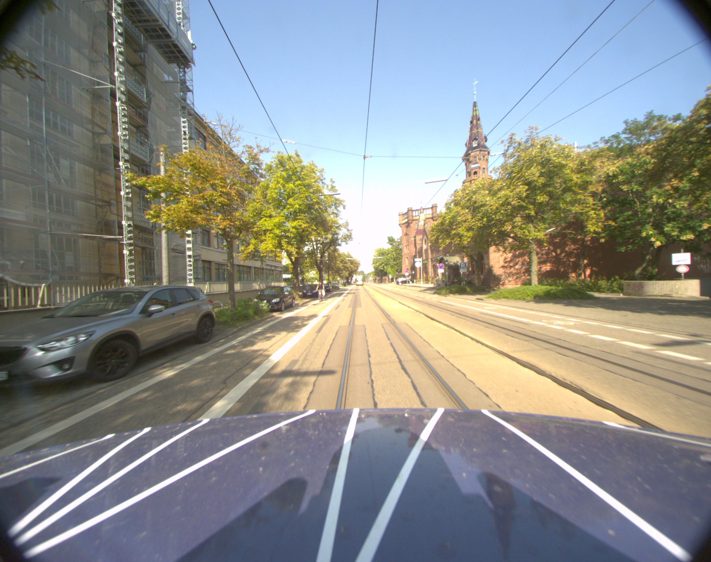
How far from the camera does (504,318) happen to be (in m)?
9.91

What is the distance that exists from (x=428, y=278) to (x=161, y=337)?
50.8 metres

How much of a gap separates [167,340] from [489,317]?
10.6 metres

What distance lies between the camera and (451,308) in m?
13.5

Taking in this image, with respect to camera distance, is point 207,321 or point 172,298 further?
point 207,321

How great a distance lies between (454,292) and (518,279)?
8711 mm

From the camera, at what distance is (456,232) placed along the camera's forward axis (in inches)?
922

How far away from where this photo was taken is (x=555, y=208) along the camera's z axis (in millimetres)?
16137

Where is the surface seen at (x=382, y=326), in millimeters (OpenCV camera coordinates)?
(889, 1519, 8808)

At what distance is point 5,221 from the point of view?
10.4 m

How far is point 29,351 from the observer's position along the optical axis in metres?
3.58

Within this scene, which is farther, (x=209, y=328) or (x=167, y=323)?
(x=209, y=328)

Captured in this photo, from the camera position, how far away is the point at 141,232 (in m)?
16.6

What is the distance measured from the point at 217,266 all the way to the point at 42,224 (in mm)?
23022

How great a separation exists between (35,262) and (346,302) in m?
15.8

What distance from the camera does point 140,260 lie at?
56.0ft

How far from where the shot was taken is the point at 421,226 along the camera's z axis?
6145 centimetres

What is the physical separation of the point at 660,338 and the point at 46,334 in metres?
13.2

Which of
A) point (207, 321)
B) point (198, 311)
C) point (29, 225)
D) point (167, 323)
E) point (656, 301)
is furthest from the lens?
point (656, 301)

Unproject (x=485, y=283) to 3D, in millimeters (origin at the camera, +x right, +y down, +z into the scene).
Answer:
(14934, -57, 28874)

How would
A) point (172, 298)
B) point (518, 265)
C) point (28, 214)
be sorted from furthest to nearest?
point (518, 265) > point (28, 214) > point (172, 298)

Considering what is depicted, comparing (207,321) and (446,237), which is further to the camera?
(446,237)

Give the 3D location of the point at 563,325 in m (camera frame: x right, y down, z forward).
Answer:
(6.80, 1.38, 8.21)
